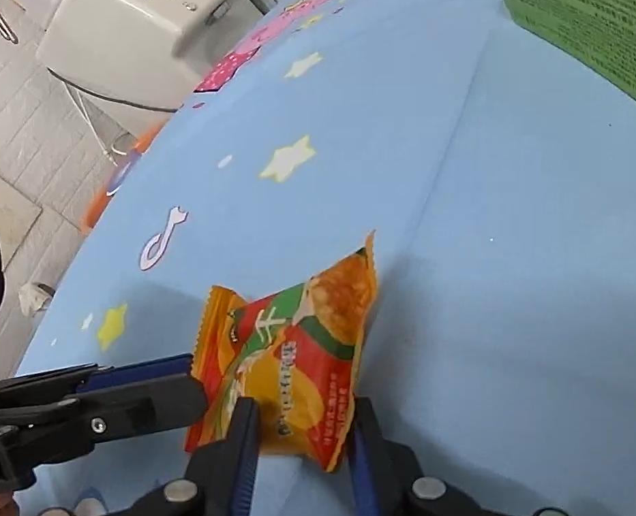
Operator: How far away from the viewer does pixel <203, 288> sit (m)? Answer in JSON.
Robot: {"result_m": 0.222}
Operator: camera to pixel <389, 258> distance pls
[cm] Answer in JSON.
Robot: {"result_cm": 15.8}
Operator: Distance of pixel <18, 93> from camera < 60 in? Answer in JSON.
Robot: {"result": true}
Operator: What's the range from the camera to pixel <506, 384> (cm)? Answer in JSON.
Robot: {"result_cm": 10.6}
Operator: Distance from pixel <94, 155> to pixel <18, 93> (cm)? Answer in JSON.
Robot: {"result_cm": 27.3}
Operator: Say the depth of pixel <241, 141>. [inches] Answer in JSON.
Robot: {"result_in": 12.1}
